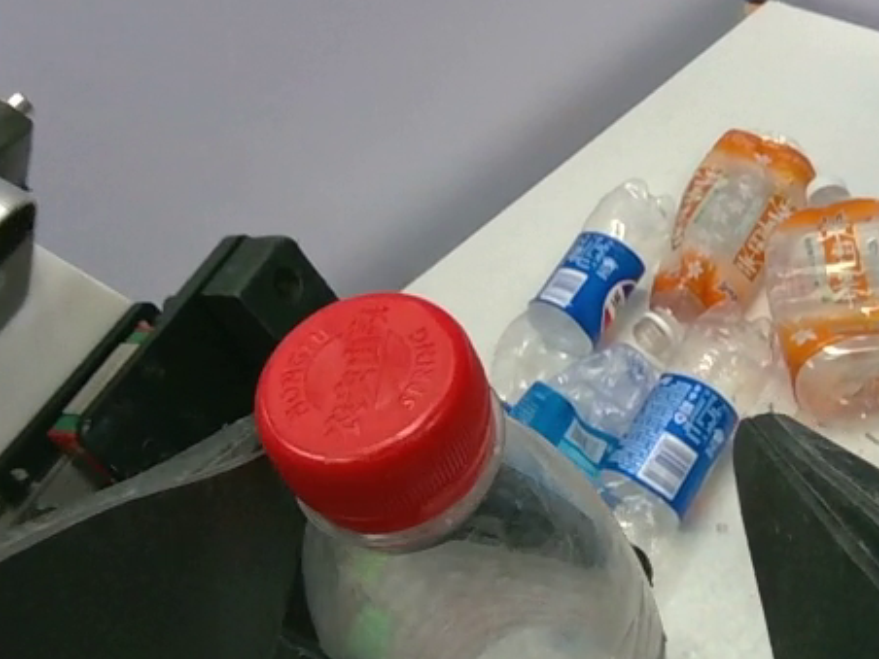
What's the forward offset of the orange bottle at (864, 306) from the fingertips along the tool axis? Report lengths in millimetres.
253 mm.
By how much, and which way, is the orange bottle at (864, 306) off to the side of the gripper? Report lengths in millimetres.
199 mm to the right.
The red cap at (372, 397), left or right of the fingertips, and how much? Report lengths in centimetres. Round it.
2 cm to the left.
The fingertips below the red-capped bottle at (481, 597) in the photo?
No.
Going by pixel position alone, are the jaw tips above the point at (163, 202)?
No.
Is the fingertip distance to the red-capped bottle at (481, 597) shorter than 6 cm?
Yes.
